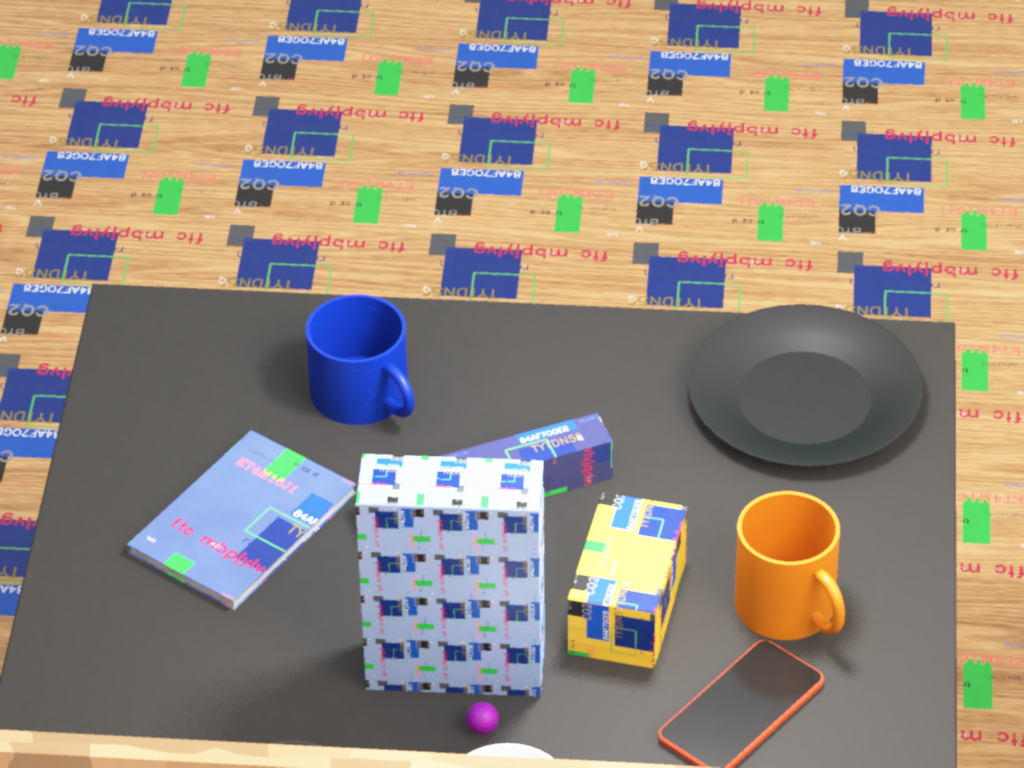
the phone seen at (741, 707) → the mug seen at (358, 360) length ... 1.6 ft.
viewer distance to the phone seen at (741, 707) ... 10.6 ft.
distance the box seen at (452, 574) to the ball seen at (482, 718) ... 0.4 ft.
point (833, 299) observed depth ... 14.9 ft.
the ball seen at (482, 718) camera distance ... 10.5 ft.
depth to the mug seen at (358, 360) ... 11.3 ft.
